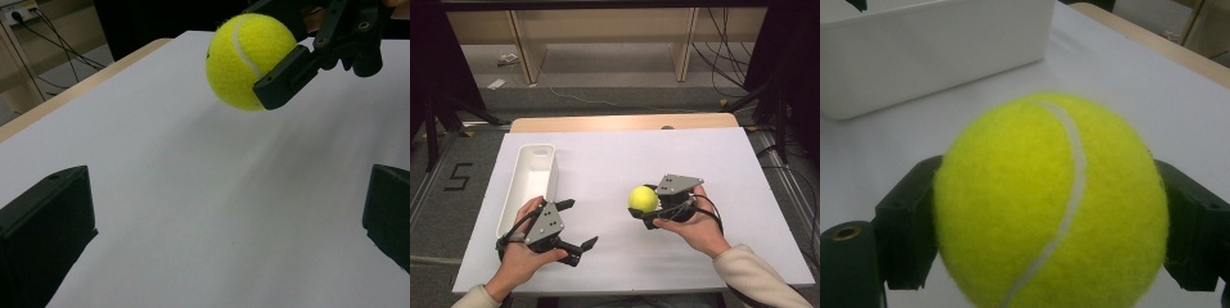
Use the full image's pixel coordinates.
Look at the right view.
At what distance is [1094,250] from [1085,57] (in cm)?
36.2

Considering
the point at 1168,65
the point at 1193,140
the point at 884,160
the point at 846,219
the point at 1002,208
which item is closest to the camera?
the point at 1002,208

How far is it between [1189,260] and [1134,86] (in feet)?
0.99

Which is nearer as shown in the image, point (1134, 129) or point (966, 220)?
point (966, 220)

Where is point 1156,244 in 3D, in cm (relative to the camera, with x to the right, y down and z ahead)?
(3.1, 2.2, 6.7)

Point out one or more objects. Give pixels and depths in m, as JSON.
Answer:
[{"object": "tray", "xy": [911, 58], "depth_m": 0.261}, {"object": "ball", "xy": [1052, 206], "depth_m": 0.060}]

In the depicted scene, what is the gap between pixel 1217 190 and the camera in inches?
9.43

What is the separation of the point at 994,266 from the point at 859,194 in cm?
19.9

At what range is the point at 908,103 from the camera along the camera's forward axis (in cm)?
29.3

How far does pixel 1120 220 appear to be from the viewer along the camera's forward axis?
0.202 ft

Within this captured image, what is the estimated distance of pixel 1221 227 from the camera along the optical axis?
0.227 feet

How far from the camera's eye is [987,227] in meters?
0.06

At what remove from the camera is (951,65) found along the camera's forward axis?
0.29 m

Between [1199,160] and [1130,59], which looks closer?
[1199,160]

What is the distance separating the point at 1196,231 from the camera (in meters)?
0.07

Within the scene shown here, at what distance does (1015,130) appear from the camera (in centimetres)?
6.6

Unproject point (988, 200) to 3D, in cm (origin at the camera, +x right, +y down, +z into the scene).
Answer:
(-0.8, 1.0, 6.2)
